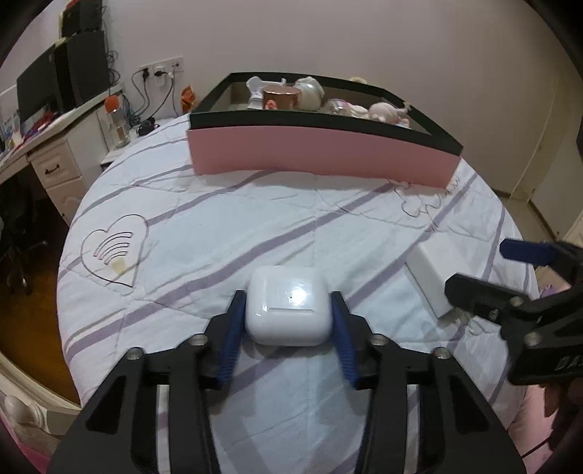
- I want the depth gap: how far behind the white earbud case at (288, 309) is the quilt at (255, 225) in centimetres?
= 5.3
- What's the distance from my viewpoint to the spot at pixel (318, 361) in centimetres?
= 9.8
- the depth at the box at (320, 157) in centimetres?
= 18.9
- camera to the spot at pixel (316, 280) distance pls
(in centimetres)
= 11.3
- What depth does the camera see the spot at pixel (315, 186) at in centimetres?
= 18.8
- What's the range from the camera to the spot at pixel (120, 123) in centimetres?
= 71.4
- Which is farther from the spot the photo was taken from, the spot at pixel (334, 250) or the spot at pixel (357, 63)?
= spot at pixel (357, 63)
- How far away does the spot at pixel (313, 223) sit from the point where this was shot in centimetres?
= 16.0
